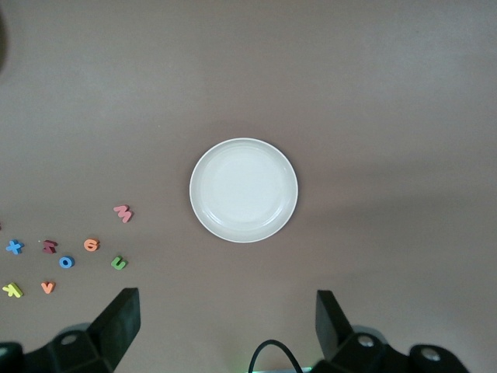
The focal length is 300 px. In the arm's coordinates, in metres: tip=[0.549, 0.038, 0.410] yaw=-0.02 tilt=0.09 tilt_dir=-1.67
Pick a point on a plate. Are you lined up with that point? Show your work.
Plate: at (244, 188)
Spot straight below the gripper: (243, 174)
Gap right in the picture ≈ 0.001 m
Gap up in the picture ≈ -0.027 m
Picture right, in the arm's axes = (cos(yaw), sin(yaw)) = (cos(-0.02), sin(-0.02)) = (1.000, -0.020)
Picture up, in the arm's axes = (-sin(yaw), cos(yaw)) = (0.020, 1.000)
Move = gap right · picture right + gap up · picture up = 0.001 · (1.000, -0.020) + (-0.027) · (0.020, 1.000) = (0.000, -0.027) m
Target = tip + move = (0.549, 0.038) + (0.000, -0.027) = (0.549, 0.011) m
Distance to move = √(0.000² + (-0.027)²) = 0.027 m
Lined up (within 0.02 m)? 0.027 ≥ 0.02, so no
